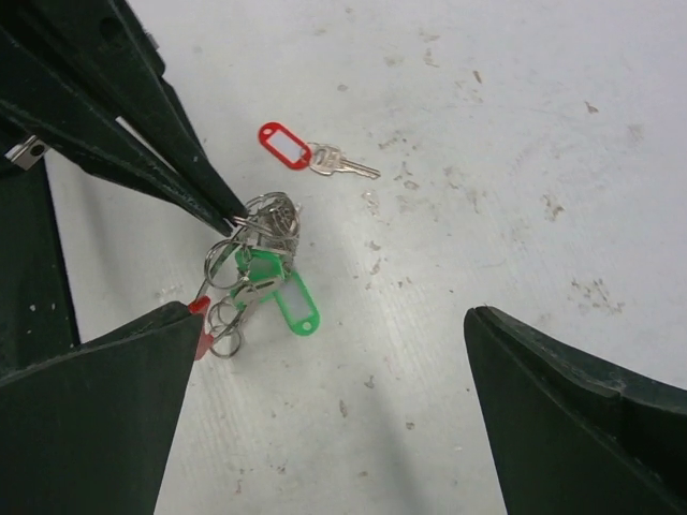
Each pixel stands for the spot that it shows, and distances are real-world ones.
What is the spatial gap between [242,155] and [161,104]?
19.8cm

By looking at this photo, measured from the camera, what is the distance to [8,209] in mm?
345

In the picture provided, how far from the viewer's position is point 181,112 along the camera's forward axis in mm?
209

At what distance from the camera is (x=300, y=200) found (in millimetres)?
347

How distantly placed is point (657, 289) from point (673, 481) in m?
0.322

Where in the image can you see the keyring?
(257,230)

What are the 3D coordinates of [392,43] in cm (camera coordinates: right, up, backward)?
(4.0, 17.8, -38.6)

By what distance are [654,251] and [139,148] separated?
0.345 m

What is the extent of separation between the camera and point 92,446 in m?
0.087

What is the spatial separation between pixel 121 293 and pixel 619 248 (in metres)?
0.359

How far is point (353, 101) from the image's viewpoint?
37.0cm

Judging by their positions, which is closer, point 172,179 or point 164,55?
point 172,179

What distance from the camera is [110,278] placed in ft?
1.086

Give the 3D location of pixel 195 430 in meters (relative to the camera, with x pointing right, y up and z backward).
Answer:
(-0.097, -0.113, -0.303)

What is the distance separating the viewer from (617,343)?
0.317 m

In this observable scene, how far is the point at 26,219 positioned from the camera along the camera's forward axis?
13.50 inches

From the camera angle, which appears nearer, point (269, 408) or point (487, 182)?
point (269, 408)

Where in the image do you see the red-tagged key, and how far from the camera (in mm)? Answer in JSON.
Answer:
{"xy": [301, 148], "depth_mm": 357}

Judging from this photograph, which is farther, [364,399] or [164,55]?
[164,55]
